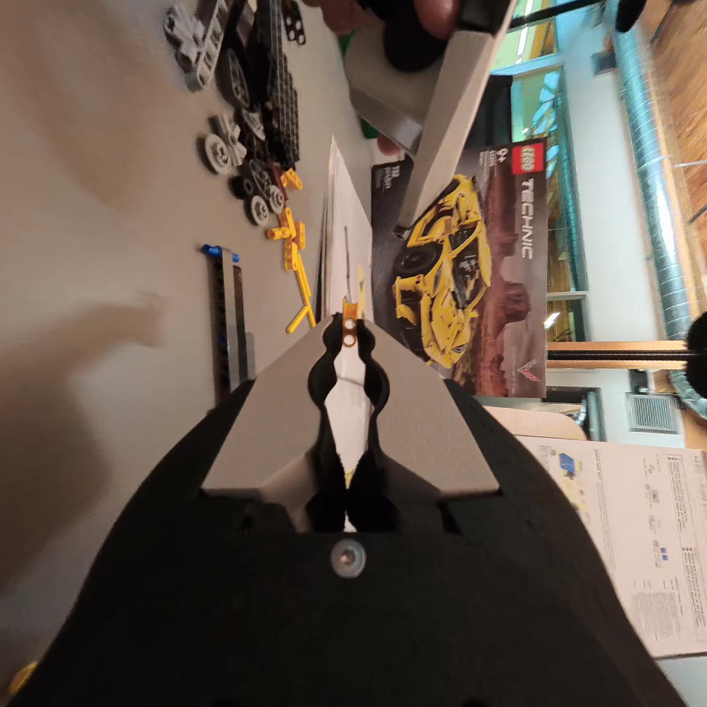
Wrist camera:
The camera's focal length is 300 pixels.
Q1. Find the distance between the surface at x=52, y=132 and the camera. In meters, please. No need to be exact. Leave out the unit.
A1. 0.10

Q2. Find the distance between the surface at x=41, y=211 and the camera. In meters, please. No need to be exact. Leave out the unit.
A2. 0.09

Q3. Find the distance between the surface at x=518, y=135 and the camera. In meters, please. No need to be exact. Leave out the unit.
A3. 4.52

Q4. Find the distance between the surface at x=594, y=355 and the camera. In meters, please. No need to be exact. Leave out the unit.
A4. 1.39

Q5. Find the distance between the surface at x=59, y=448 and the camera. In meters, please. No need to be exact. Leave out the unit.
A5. 0.10

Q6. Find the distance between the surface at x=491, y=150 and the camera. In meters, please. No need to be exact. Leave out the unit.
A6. 0.45

